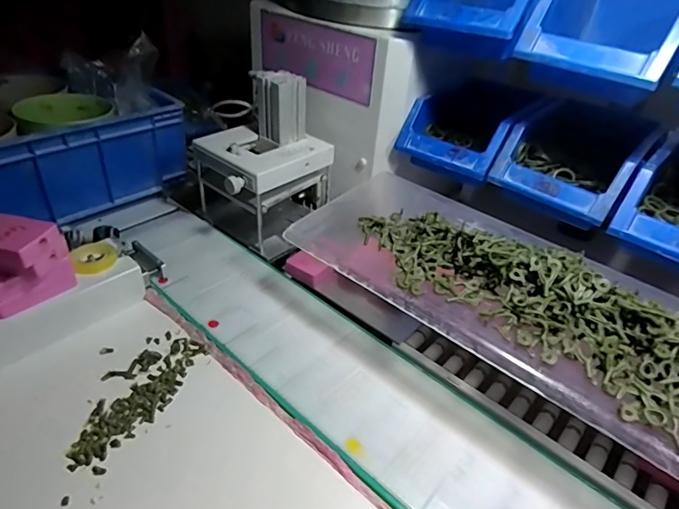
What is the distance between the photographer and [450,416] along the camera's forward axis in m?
0.405

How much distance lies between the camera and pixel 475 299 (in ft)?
1.259

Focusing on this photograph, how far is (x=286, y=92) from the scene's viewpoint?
0.551 metres

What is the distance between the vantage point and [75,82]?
0.660 meters

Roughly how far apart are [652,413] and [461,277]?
165 mm

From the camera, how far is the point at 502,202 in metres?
0.711

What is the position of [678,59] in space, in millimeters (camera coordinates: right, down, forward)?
(261, -151, 358)

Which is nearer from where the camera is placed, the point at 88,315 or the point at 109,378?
the point at 109,378

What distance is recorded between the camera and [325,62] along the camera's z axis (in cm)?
57.1

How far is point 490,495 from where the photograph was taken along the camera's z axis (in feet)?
1.149

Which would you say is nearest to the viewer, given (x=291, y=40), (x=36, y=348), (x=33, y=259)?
(x=33, y=259)

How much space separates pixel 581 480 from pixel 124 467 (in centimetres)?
35.8

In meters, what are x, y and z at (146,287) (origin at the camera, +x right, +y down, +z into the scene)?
(-0.210, 0.035, 0.504)

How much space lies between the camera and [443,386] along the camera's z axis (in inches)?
17.04

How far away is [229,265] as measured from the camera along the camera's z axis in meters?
0.548

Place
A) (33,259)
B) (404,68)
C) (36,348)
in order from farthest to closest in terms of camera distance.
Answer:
(404,68) → (36,348) → (33,259)

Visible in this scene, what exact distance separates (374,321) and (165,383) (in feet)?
0.707

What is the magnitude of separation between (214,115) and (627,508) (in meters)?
0.610

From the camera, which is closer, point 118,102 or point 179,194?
point 118,102

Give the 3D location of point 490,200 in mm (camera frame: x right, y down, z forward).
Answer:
(233, -83, 718)

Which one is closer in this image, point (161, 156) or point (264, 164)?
point (264, 164)

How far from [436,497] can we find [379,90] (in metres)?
0.422

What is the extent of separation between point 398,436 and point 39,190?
0.519 meters
